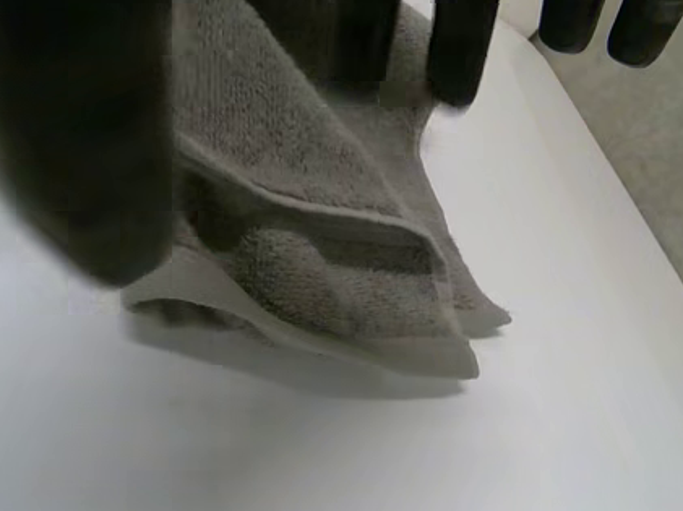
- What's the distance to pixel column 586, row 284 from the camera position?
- 0.482 metres
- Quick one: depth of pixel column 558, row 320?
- 0.418 metres
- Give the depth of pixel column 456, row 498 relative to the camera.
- 0.269 metres
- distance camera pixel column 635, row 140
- 0.739 metres
